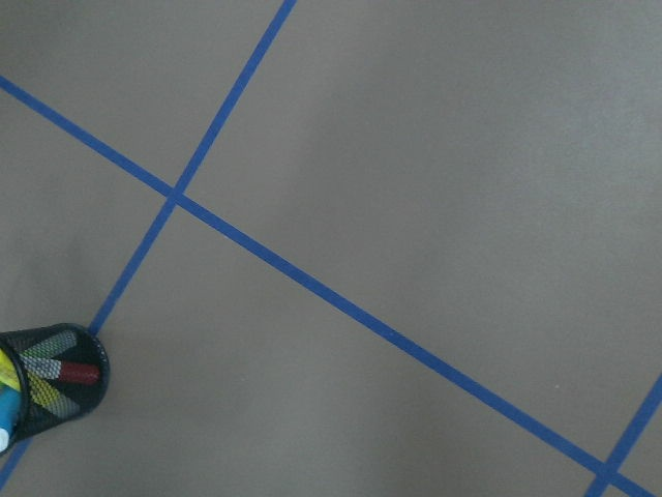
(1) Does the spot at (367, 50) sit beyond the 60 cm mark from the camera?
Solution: no
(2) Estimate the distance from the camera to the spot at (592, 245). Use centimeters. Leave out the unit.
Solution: 35.5
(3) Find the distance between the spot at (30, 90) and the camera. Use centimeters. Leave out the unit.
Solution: 43.7
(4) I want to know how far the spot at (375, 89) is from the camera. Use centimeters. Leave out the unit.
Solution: 38.9
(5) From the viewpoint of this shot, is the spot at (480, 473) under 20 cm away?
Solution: no
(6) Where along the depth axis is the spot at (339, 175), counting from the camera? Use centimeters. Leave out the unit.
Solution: 38.7
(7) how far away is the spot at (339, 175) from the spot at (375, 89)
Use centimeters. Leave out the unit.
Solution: 7.6
